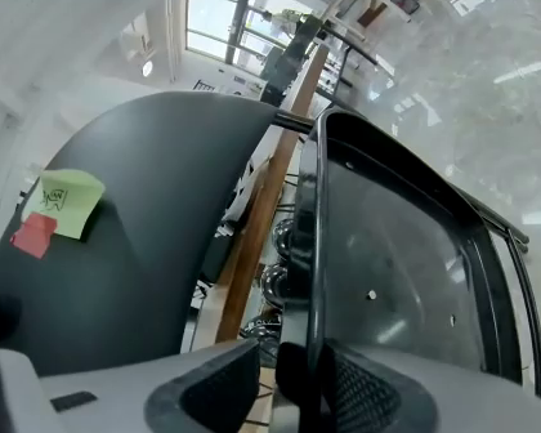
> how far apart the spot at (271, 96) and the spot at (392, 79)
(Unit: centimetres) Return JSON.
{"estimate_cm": 104.8}
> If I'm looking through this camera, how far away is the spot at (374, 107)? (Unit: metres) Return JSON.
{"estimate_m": 1.462}
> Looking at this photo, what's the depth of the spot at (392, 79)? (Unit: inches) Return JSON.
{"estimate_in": 52.6}
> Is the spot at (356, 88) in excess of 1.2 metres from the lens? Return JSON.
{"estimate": true}
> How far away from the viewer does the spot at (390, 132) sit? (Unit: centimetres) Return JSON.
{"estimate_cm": 115.2}
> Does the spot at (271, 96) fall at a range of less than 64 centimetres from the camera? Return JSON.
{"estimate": false}
